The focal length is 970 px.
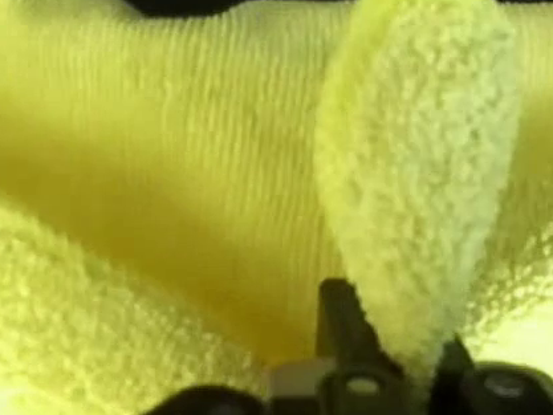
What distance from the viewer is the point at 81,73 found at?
0.19 m

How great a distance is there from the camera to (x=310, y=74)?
18.7 cm

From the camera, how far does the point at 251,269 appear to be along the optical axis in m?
0.19

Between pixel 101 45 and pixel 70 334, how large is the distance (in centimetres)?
5.7

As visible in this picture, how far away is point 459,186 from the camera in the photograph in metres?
0.15

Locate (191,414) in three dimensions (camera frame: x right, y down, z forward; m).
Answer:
(-0.010, 0.025, 0.118)

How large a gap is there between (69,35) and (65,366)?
0.213 ft

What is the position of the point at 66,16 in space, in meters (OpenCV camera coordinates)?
(-0.042, -0.038, 0.191)

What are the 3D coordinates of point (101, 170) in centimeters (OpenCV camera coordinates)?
(-3.5, -0.7, 19.3)

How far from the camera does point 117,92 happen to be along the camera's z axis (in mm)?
191

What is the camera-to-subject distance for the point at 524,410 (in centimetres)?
12.6

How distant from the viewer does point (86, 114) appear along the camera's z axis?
0.629 feet

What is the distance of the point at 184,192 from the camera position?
7.53 inches

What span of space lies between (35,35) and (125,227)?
0.04 m

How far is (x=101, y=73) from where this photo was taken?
0.19 m
